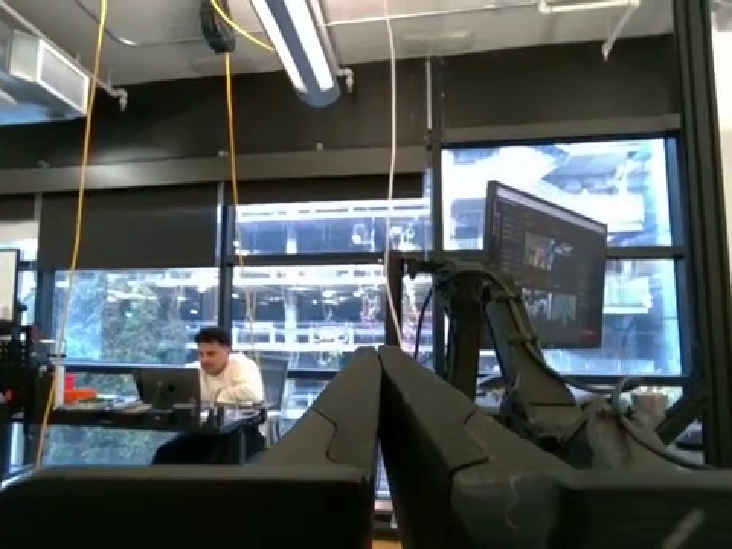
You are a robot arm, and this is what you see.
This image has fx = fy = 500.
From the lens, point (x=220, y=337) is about 276 cm away.
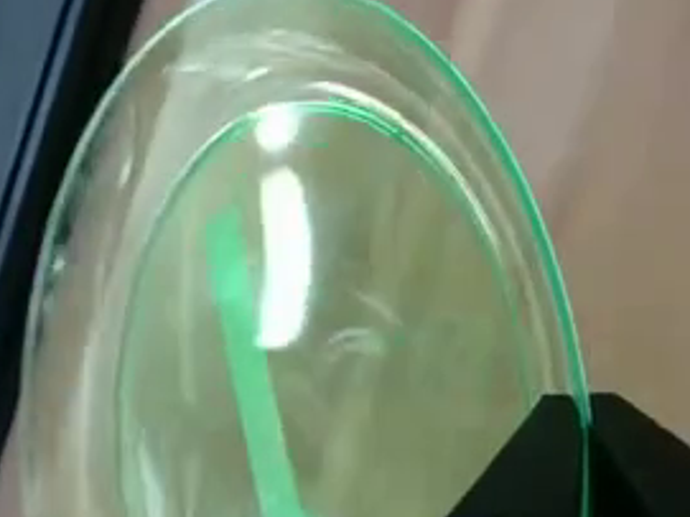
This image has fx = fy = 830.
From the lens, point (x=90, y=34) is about 32 cm away.
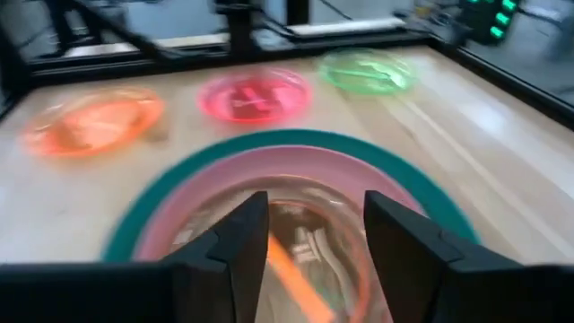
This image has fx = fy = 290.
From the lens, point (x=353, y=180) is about 24 cm away.
